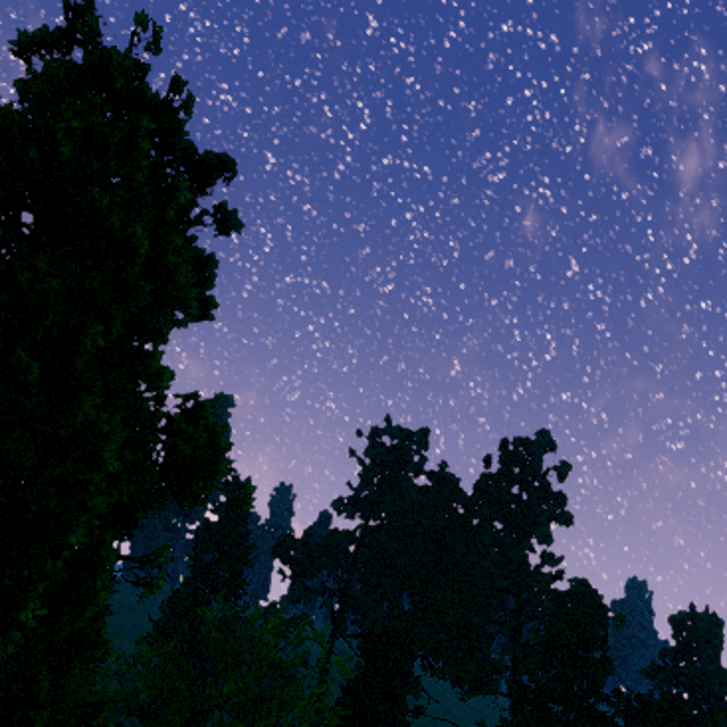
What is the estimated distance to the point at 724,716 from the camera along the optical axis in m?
82.7

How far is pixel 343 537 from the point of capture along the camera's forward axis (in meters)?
79.2

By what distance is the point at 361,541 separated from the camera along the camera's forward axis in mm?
80090

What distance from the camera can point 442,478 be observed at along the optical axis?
81.5 meters

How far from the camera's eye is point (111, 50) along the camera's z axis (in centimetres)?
1548

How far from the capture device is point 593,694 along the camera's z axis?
206ft

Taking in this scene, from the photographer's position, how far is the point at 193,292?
1549 cm
